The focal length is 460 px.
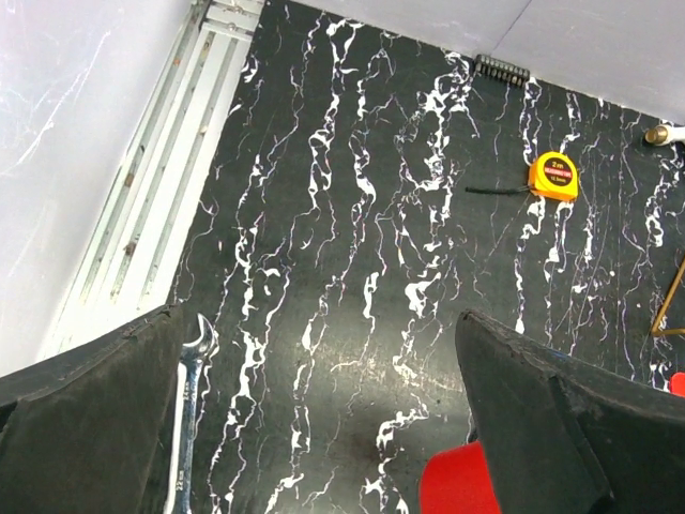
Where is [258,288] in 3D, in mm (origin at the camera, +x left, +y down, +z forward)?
(89, 33, 484)

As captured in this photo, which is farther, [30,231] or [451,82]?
[451,82]

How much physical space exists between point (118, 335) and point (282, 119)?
472mm

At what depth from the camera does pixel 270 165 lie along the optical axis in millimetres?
527

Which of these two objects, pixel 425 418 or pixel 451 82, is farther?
pixel 451 82

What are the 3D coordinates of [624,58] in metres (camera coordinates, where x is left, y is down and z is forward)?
(-0.356, -0.251, 0.596)

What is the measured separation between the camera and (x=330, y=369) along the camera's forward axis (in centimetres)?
47.6

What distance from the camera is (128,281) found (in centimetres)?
47.8

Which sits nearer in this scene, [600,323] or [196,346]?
[196,346]

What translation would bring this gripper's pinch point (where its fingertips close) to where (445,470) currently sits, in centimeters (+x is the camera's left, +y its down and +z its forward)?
(-7.6, 12.1, 15.4)

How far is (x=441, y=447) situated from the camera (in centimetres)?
47.7

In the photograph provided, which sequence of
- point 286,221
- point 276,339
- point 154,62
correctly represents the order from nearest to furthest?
point 276,339, point 286,221, point 154,62

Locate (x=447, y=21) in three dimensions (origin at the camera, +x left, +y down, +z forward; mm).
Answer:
(-134, -299, 593)

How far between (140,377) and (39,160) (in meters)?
0.332

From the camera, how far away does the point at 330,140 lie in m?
0.553

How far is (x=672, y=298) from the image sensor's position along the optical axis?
58.9 centimetres

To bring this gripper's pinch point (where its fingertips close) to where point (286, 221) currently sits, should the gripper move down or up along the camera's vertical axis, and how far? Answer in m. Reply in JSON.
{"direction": "up", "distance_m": 0.059}

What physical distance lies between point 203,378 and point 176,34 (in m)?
0.439

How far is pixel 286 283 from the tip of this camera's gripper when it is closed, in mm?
348

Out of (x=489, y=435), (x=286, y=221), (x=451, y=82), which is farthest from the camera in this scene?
(x=451, y=82)

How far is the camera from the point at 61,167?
400mm

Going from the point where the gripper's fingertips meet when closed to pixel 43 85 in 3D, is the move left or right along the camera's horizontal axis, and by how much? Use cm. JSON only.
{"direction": "left", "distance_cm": 21.8}

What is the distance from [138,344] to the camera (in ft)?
0.370

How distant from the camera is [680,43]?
56.5 cm

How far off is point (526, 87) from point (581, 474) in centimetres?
65.6

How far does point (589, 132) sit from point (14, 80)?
654mm

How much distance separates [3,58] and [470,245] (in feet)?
1.534
